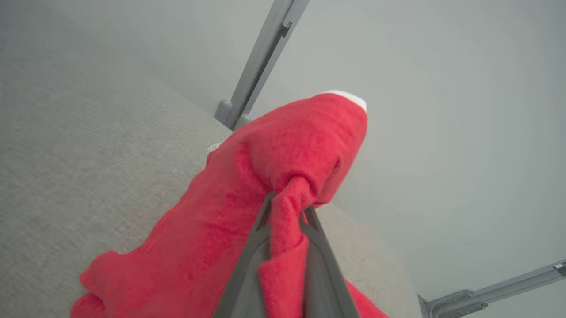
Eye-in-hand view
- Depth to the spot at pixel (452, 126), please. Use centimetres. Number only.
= 50.7
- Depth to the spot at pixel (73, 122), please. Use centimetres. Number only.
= 21.0
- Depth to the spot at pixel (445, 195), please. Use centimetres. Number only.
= 59.5
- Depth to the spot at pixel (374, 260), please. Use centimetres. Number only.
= 35.0
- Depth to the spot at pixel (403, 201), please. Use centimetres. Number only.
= 64.4
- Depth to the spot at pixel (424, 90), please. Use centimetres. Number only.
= 48.8
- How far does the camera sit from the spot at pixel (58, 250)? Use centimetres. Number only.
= 14.4
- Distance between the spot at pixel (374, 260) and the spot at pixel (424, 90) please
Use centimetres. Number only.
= 39.9
